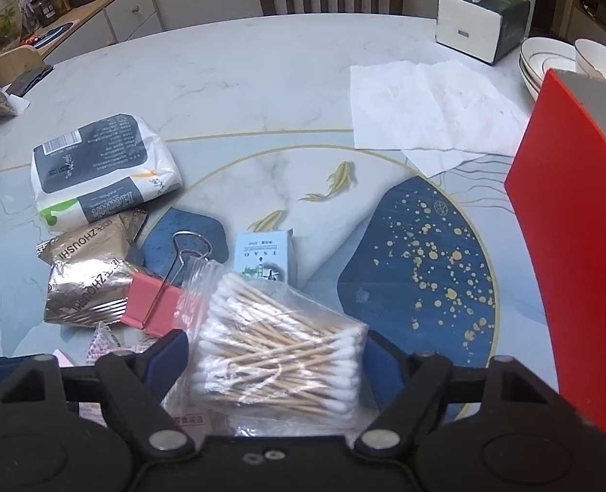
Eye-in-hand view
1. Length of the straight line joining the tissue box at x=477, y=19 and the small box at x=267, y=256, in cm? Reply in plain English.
Straight line: 38.0 centimetres.
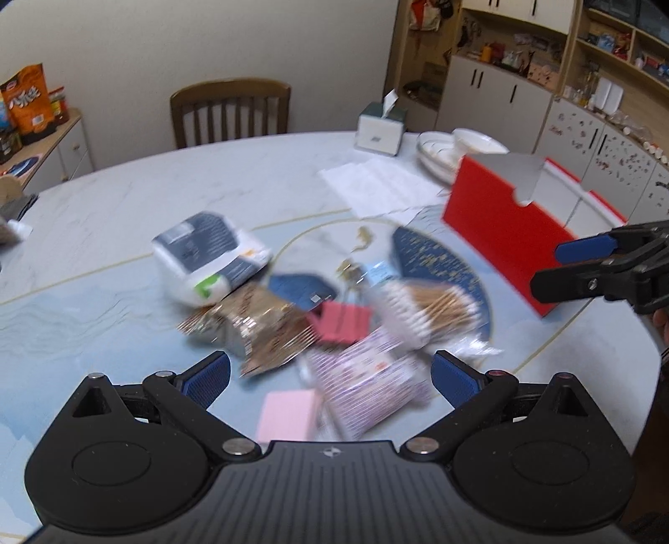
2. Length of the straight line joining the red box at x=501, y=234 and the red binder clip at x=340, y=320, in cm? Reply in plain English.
Straight line: 24.1 centimetres.
